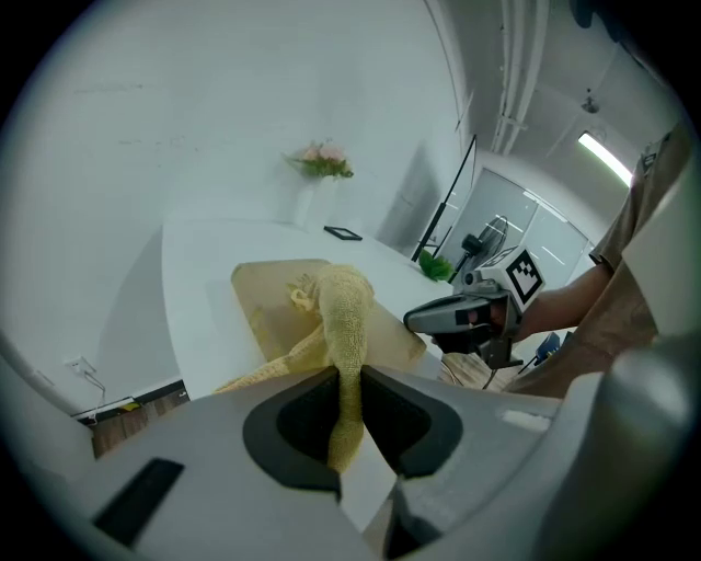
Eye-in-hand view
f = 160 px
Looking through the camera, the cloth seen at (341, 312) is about 11.1 cm away.
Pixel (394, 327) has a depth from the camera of 21.3 cm.
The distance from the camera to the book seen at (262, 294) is 17.3 cm.
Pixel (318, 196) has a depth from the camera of 50.7 cm.
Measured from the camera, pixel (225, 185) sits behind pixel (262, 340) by 20.6 cm.
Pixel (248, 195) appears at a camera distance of 41.0 cm.
